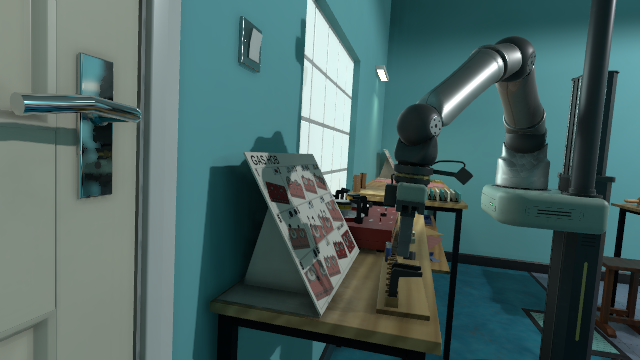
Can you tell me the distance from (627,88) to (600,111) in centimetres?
290.0

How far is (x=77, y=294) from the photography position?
385mm

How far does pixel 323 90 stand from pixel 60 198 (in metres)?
1.161

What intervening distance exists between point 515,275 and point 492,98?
160.3cm

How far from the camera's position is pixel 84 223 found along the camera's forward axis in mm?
387

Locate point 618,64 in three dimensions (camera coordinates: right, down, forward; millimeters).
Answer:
(2521, -975, 3043)

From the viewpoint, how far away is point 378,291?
701 mm

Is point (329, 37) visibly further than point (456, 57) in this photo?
No

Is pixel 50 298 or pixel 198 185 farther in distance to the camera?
pixel 198 185

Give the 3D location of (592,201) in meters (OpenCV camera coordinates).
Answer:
(0.676, 0.053, 0.893)

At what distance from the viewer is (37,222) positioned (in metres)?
0.338

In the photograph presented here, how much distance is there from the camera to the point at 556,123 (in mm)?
3187

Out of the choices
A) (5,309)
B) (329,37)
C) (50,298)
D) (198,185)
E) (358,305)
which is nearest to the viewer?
(5,309)

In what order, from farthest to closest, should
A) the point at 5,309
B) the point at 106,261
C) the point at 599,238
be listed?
1. the point at 599,238
2. the point at 106,261
3. the point at 5,309

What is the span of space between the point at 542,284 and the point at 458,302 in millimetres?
1000

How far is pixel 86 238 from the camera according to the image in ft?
1.281

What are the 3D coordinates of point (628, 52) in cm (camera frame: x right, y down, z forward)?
(258.5, -106.8, 302.0)

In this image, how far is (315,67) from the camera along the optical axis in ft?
4.288

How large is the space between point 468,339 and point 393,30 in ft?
9.088

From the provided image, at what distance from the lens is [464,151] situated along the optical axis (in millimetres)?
3395

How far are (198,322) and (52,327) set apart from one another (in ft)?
0.906

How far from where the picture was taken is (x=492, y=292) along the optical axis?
2740 mm
